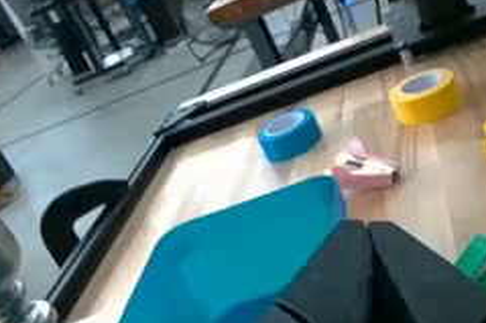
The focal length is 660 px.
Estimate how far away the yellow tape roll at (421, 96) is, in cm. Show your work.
True size ≈ 5.7 cm
Edges: (392, 108), (456, 87)
Apparent size = √((456 - 392)² + (108 - 87)²) = 67 px
Distance from the camera = focal length × true size / apparent size = 660 × 5.7 / 67 = 56.1 cm
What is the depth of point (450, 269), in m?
0.085
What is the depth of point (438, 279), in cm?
8.2
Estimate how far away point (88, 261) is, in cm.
65.3
